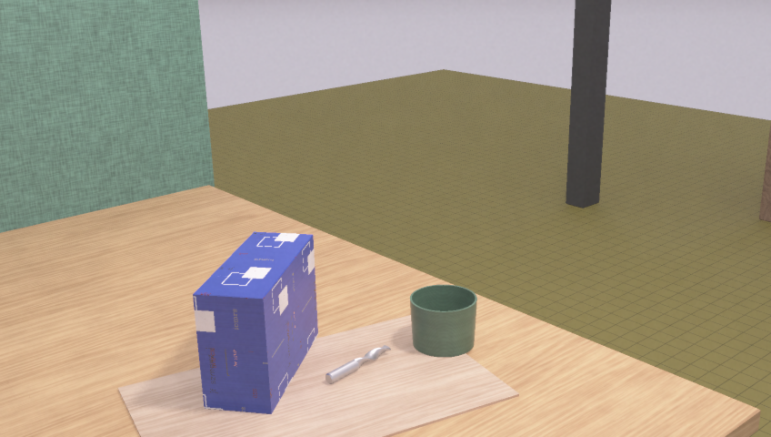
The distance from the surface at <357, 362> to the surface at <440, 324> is 10 centimeters.
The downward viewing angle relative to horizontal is 19°.
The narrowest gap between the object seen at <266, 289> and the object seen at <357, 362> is 4 centimeters.
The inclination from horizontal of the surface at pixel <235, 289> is 0°.
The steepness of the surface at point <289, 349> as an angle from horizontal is 90°.
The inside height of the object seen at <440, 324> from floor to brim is 5 centimeters.
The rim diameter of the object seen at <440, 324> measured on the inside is 7 centimeters.
